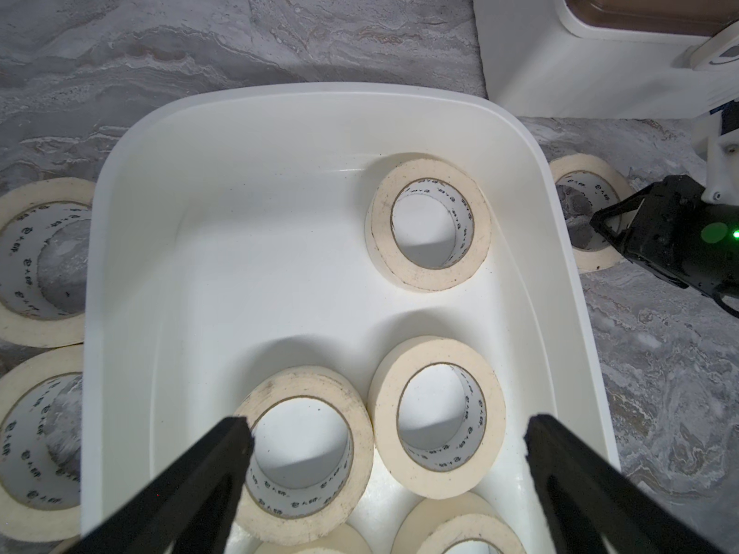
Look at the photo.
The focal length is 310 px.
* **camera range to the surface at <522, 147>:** 10 inches
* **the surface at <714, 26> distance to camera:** 9 inches
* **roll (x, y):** <307, 446>
